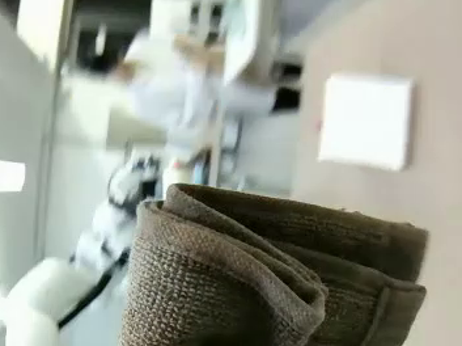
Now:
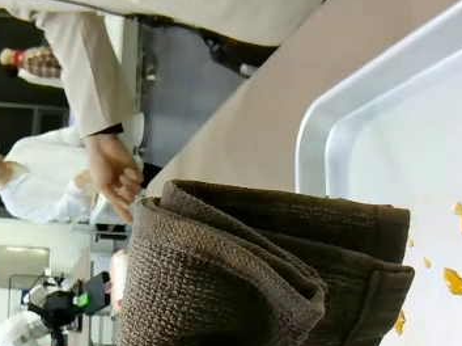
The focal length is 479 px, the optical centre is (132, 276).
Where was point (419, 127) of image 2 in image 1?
out of view
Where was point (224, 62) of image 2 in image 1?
out of view
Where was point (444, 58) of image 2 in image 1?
out of view
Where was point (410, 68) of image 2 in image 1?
out of view
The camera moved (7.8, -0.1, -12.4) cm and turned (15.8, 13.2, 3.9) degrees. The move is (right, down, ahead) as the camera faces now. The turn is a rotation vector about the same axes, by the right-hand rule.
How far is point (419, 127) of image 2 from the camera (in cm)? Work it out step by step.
In image 1: out of view, so can't triangulate
Depth ~ 29.8 cm
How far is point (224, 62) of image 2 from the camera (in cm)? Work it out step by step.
In image 1: out of view, so can't triangulate
Depth ~ 236.9 cm
